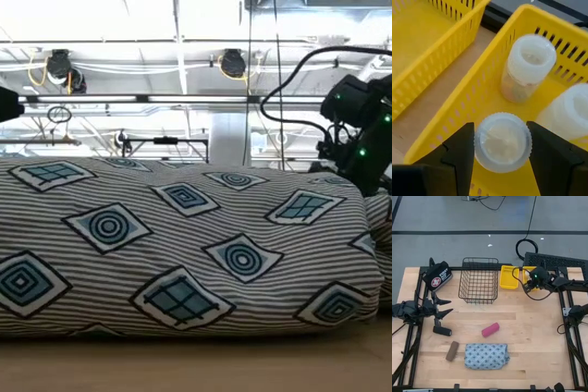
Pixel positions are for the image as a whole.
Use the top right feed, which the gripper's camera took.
Input: Pick the nearer of the small white bottle at [502, 135] and point [429, 142].
Output: the small white bottle at [502, 135]
Input: Find the distance between point [398, 89] and the camera. (Unit: mm) Roughly is fine.
Output: 120 mm
Input: How far away from the viewer does point [541, 93] sit? (Unit: mm) Roughly is fine.
Output: 178 mm
Input: Which object has the greater depth, point [586, 18] or point [434, 154]?
Output: point [586, 18]
Input: How far does the camera sit from point [396, 33]? (Unit: mm) Roughly is fine.
Output: 187 mm
